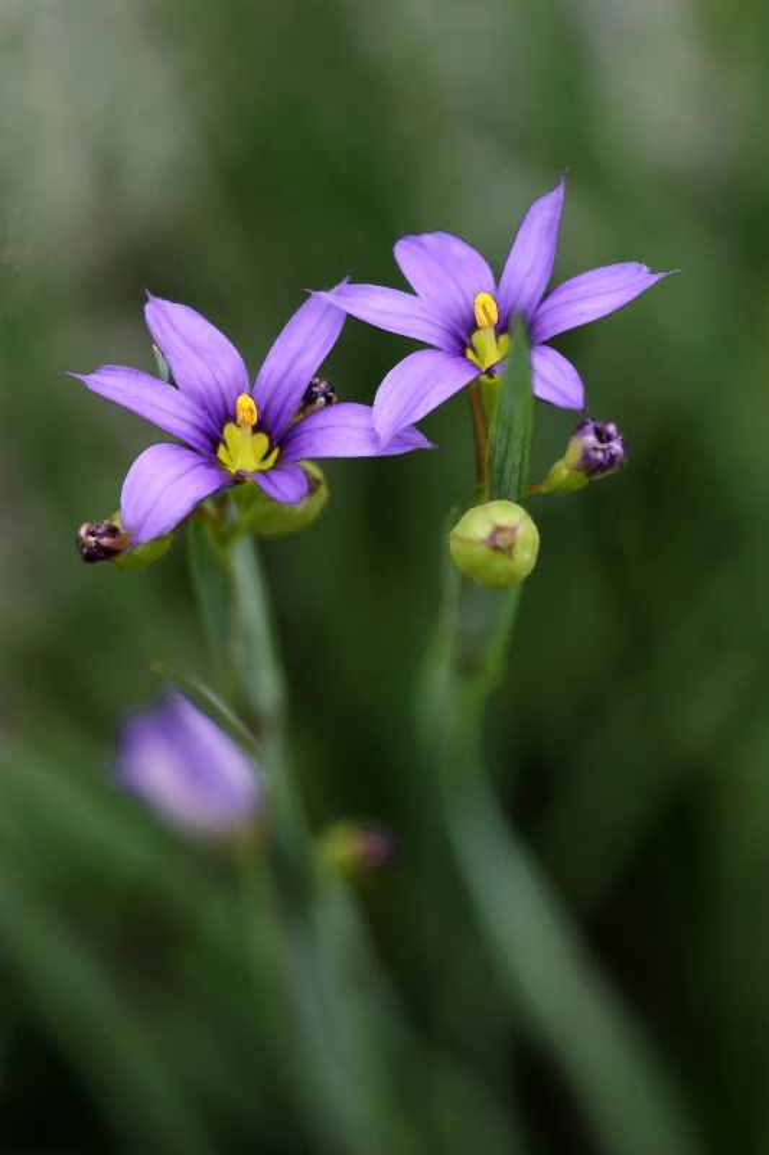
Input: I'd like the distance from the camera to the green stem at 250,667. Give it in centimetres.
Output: It's 10.7 centimeters away.
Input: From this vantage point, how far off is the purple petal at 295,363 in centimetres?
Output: 9.7 centimeters.
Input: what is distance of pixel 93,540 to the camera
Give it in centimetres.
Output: 9.3 centimeters, roughly.
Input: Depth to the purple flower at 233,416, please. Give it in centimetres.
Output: Somewhere near 10.1 centimeters.
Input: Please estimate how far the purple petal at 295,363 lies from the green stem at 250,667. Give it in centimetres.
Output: roughly 1.9 centimeters
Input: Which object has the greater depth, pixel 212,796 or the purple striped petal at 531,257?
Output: It's pixel 212,796.
